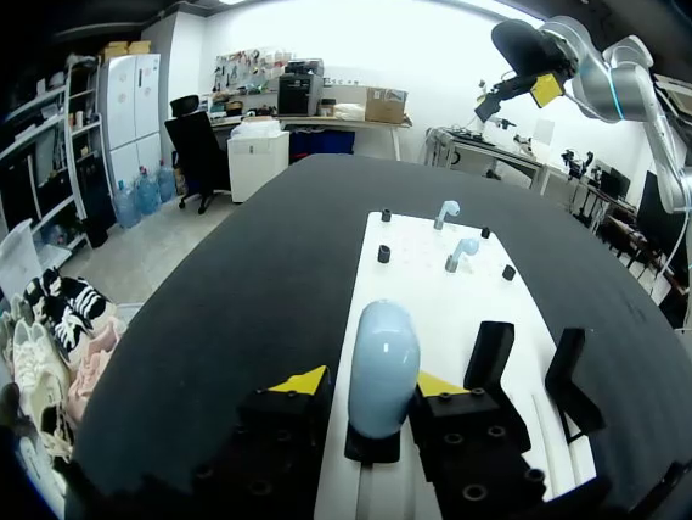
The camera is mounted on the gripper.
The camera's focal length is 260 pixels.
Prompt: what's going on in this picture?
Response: a gripper with black and yellow fingers is at a smooth light blue object over a white board on a dark table, with a robot arm and a cluttered workshop behind it.

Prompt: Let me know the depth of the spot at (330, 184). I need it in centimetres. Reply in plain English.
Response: The spot at (330, 184) lies at roughly 40.5 centimeters from the camera.

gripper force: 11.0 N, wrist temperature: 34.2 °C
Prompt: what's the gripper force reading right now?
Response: 11.0 N

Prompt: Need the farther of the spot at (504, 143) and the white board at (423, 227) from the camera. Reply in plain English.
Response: Of the spot at (504, 143) and the white board at (423, 227), the camera is farther from the spot at (504, 143).

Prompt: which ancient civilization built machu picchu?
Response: machu picchu was built by the inca.

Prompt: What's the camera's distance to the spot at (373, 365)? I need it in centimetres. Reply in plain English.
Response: The camera sees the spot at (373, 365) at a depth of 7.6 centimeters.

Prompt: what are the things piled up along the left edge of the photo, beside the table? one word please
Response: shoes

